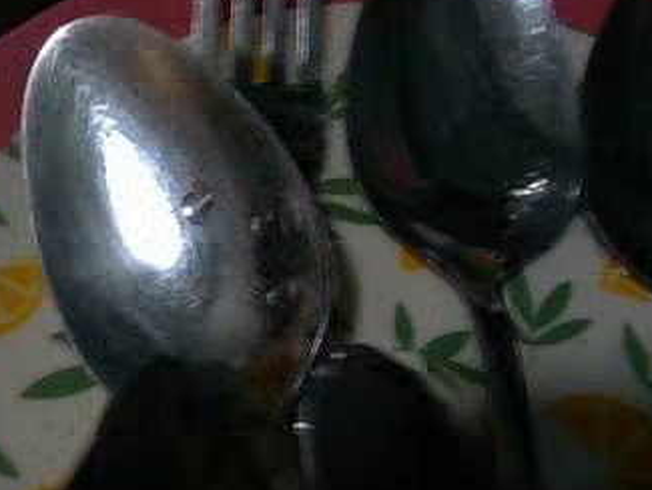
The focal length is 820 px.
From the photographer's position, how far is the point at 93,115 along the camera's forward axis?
0.350 ft

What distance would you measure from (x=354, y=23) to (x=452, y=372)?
64 millimetres

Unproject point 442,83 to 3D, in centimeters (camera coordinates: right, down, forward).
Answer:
(1.8, -2.5, 13.1)

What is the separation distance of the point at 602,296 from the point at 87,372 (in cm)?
8.2

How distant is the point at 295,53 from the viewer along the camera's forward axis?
14.5 centimetres

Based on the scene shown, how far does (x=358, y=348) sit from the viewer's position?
12.4 centimetres

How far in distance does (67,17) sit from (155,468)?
0.09 m

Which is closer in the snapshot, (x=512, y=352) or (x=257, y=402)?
(x=257, y=402)

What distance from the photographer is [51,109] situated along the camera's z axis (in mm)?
108

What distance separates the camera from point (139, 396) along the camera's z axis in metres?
0.10

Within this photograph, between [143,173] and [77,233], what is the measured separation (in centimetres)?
1.2

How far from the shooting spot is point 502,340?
0.419ft

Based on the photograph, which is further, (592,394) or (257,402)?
(592,394)

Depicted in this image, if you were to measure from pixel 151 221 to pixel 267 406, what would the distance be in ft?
0.09

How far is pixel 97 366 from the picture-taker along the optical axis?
10.6 cm

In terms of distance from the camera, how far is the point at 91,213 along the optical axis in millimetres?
104

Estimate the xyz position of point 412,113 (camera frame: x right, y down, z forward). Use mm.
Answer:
(13, -21, 132)

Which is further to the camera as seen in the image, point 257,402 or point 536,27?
point 536,27

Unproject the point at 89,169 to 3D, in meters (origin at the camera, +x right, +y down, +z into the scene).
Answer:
(-0.031, -0.010, 0.105)

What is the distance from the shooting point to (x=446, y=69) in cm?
13.2

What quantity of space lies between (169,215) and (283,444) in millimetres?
33
